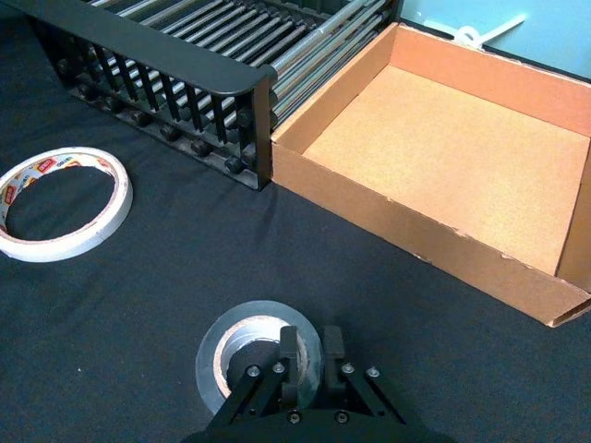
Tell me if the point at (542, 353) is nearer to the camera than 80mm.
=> no
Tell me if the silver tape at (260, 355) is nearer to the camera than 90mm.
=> no
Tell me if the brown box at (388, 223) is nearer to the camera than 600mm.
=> yes
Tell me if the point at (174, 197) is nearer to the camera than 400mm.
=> yes
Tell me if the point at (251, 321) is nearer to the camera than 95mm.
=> no
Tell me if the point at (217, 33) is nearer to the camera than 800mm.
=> yes
